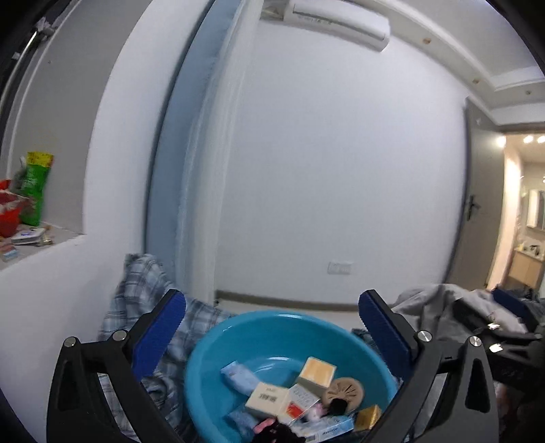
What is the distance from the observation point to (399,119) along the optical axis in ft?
3.73

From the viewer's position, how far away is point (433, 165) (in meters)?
1.21

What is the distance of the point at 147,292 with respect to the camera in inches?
14.01

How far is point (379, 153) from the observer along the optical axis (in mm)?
1203

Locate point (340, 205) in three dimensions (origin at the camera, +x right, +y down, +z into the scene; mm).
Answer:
(454, -148, 1292)

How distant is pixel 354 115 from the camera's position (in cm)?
114.7

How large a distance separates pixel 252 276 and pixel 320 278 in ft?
1.52

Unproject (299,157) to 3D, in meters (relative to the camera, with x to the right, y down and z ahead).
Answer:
(0.179, -0.433, 1.221)

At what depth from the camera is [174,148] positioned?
621mm

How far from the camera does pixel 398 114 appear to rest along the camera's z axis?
3.704 feet

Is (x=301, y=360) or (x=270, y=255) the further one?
(x=270, y=255)

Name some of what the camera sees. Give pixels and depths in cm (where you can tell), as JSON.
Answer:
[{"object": "red basket", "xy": [11, 213]}, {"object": "tan round disc", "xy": [344, 391], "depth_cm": 28.2}, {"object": "gold packet", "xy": [368, 417]}, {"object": "green bag", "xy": [34, 188]}, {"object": "cream cube box", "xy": [316, 371], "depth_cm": 30.9}, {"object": "beige carton", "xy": [267, 399], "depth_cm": 22.9}]

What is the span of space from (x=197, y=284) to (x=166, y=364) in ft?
1.78

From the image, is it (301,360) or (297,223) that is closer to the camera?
(301,360)

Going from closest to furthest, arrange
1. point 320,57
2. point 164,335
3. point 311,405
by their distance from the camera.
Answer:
1. point 164,335
2. point 311,405
3. point 320,57

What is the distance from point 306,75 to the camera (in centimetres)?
108.5

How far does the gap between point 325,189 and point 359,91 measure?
29.44 inches

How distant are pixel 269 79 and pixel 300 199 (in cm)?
80.9
